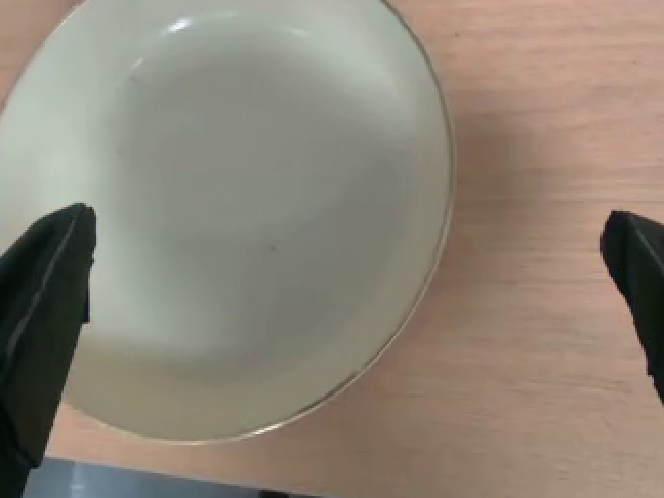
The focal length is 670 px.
(1) What is the depth value of the surface at x=591, y=427 (m)?
Solution: about 0.189 m
(2) I'd like the distance from the camera to the surface at x=550, y=60. (in m)
Solution: about 0.212 m
(3) How far away from the viewer does the surface at x=474, y=242 sit (m)?
Solution: about 0.205 m
(4) How much distance lies between the surface at x=189, y=365 and the surface at x=591, y=427, point to point (m)?
Solution: about 0.119 m
